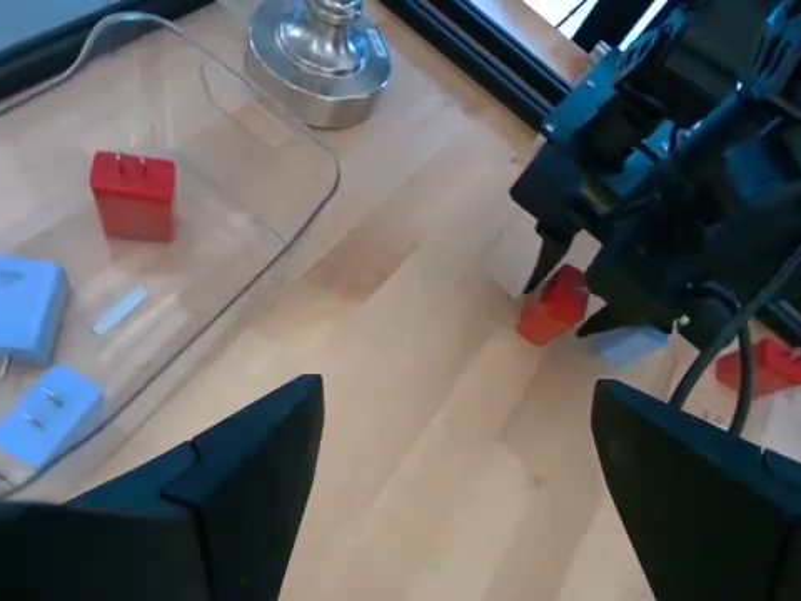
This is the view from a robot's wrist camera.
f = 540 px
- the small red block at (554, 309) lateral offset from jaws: right by 10.3cm
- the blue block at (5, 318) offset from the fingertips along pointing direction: 18.0cm
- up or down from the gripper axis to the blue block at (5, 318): down
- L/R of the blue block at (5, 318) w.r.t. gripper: left
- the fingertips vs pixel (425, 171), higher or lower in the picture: lower
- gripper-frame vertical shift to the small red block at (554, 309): down by 8.8cm
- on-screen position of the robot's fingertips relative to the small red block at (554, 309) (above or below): below
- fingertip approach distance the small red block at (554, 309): 29.0cm
